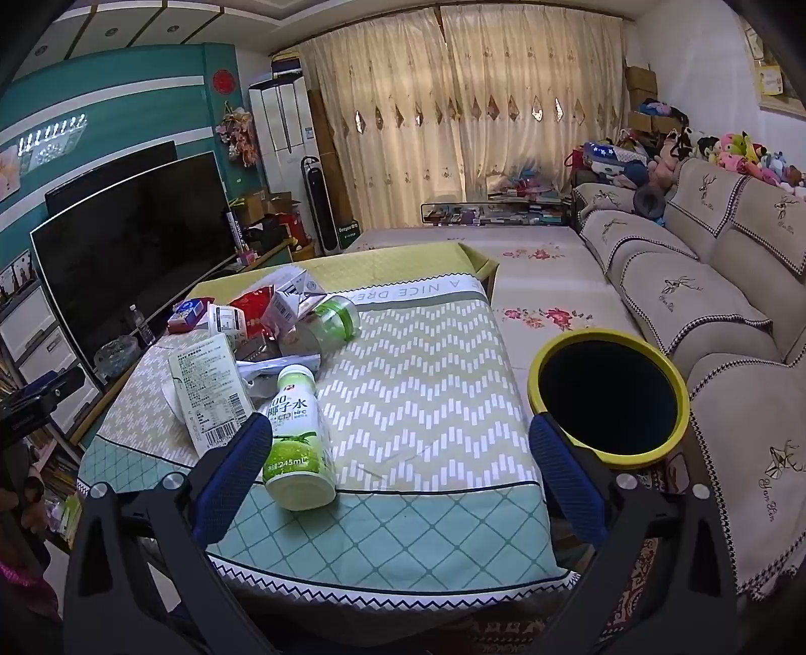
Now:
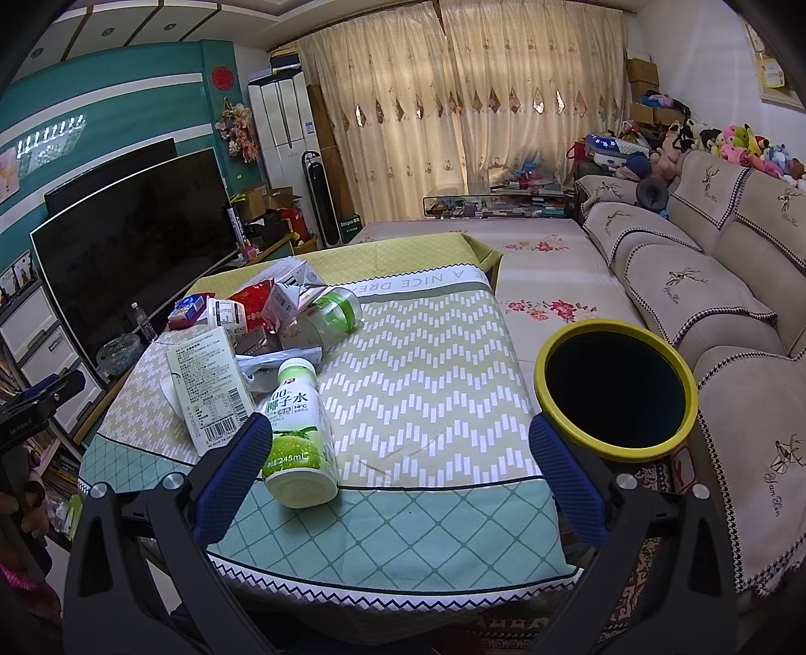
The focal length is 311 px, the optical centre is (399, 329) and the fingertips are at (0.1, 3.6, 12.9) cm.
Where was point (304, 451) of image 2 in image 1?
[303, 456]
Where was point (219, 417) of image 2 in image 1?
[220, 422]
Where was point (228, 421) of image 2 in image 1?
[228, 426]
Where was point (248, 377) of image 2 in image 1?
[248, 383]
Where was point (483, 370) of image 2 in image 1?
[478, 378]
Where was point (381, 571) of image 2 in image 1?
[377, 572]
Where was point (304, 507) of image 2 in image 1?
[303, 509]
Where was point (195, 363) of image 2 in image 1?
[196, 369]
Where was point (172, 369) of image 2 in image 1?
[174, 374]
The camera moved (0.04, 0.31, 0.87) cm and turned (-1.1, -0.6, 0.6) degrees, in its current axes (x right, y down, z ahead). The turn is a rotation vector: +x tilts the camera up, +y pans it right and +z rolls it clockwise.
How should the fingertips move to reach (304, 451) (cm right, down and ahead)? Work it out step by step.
Match in image 1: (303, 456)
Lens distortion: small
Without the rotation = (303, 456) rotated by (1.1, 0.6, -0.6) degrees = (309, 450)
Parallax in x = 309 − 304 = 5 px, too small to triangulate
Depth by eye ≈ 19.0 cm
Right of the camera ≈ -6.4 cm
Down from the camera ≈ 8.2 cm
From the fingertips = (right, down, depth) − fingertips = (-6.4, 8.2, 19.0) − (0.1, 3.6, 12.9) = (-6.5, 4.6, 6.1) cm
Would the fingertips close on that exact spot? no
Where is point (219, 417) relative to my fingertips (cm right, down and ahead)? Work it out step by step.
Match in image 1: (220, 422)
Lens distortion: too large to triangulate
Depth by eye ≈ 24.4 cm
Right of the camera ≈ -16.7 cm
Down from the camera ≈ 8.1 cm
From the fingertips = (right, down, depth) − fingertips = (-16.7, 8.1, 24.4) − (0.1, 3.6, 12.9) = (-16.8, 4.5, 11.5) cm
Would the fingertips close on that exact spot? no
